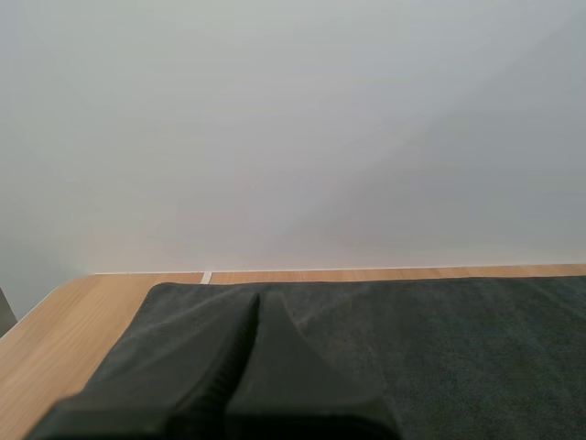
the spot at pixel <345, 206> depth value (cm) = 49.3
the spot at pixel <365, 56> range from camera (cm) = 41.2
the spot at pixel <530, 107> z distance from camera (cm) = 43.5
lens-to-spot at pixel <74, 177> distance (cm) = 47.7
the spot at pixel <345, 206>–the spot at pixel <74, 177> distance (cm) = 37.0
